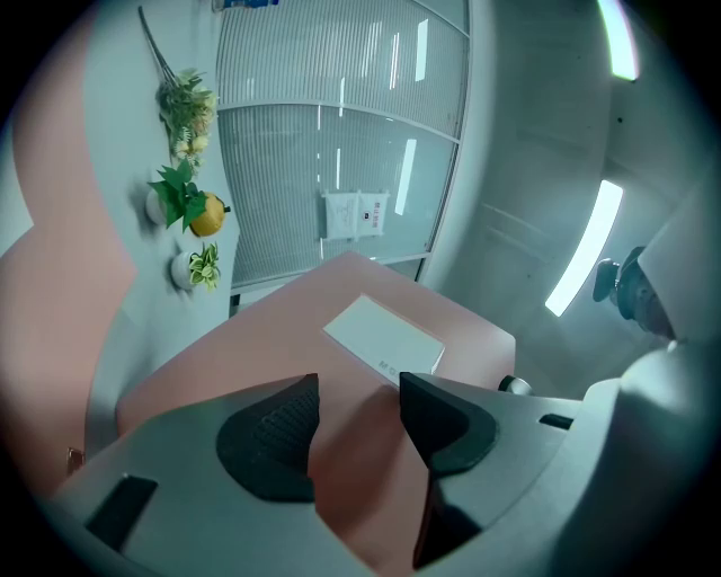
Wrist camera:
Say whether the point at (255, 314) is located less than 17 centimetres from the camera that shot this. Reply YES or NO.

YES

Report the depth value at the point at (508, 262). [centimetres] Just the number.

158.2

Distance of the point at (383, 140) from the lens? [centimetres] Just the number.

88.9

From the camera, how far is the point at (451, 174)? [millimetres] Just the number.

1224

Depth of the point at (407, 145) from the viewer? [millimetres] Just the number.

963

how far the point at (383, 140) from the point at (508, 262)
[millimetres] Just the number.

1835

